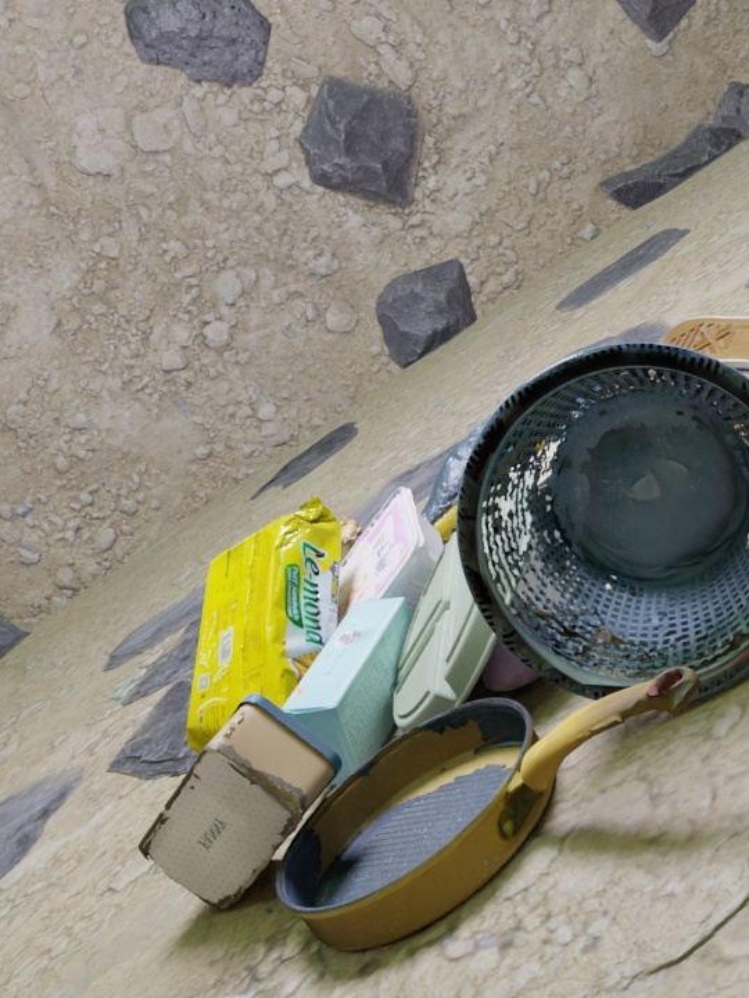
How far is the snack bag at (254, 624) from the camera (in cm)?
118.1
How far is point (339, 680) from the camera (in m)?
1.029
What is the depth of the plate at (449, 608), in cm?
100.2
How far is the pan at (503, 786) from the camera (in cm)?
77.4
